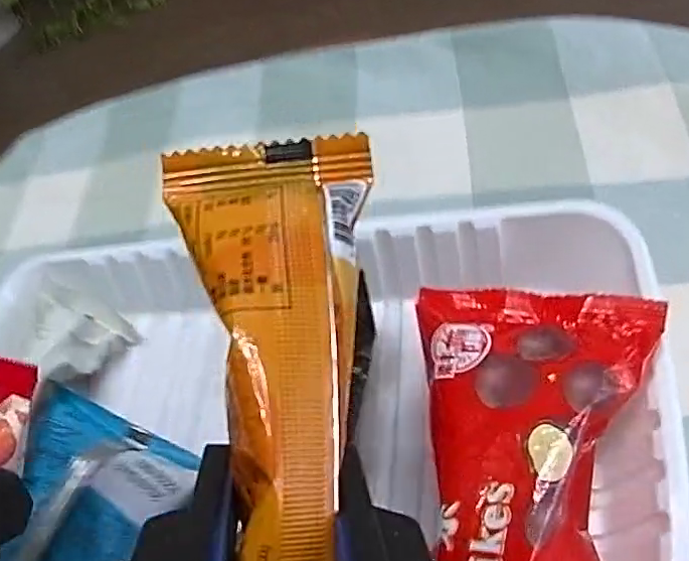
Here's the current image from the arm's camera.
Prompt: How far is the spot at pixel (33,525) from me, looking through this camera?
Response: 7.1 in

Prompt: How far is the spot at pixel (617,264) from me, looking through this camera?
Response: 7.8 in

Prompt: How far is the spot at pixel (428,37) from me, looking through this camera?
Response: 12.4 in

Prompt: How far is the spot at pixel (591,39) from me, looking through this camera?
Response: 11.2 in

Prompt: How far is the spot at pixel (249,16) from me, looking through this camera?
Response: 53.6 in

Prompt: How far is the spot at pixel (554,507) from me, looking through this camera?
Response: 5.4 in

